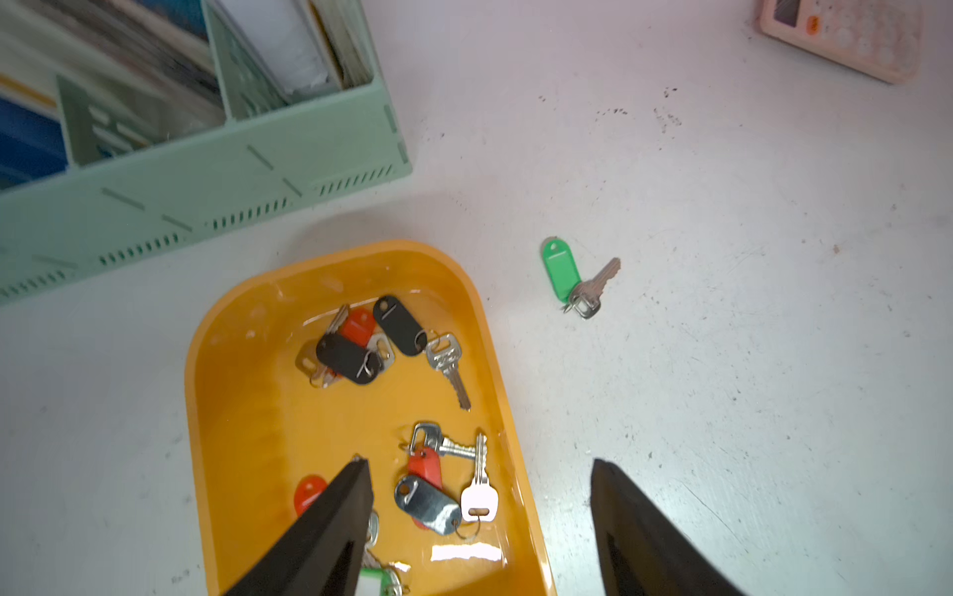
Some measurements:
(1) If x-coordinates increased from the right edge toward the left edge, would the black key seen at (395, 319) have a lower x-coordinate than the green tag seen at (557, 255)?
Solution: no
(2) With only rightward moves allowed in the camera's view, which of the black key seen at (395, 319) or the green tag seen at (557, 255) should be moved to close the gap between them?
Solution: the black key
